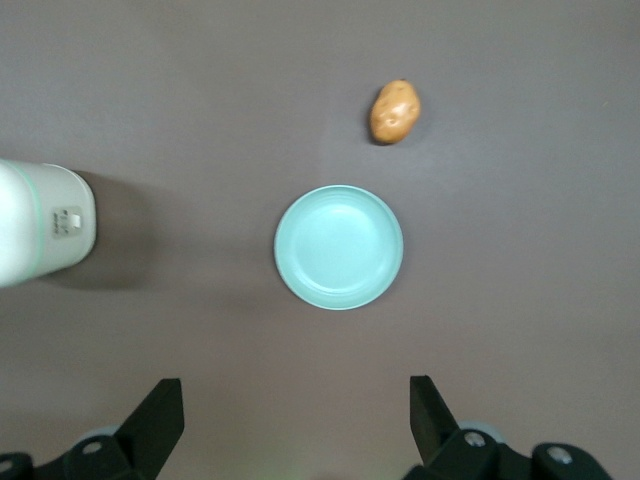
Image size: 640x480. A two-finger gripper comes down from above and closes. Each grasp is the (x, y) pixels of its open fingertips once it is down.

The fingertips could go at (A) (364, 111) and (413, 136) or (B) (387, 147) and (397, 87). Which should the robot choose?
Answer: A

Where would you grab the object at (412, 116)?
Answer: [[368, 101], [419, 125]]

